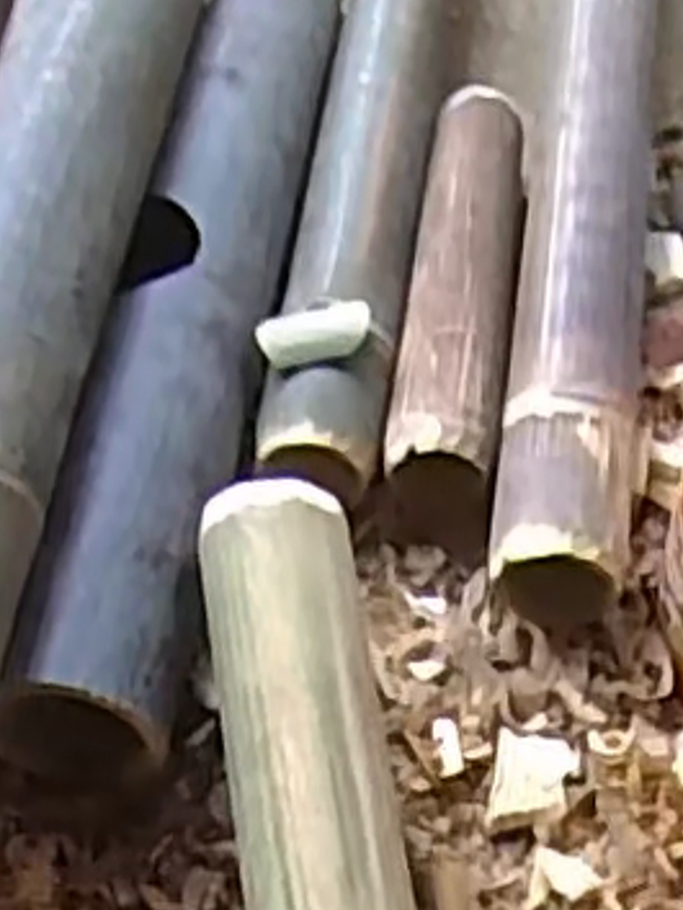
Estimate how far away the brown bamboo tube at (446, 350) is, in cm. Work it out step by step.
Edge pixels: (482, 87), (428, 543)
Physical size ≈ 22.0 cm
Size in the image = √((482 - 428)² + (543 - 87)²) = 459 px
Focal length ≈ 1510 px
Distance from the camera = focal length · physical size / size in the image = 1510 · 22.0 / 459 = 72.4 cm
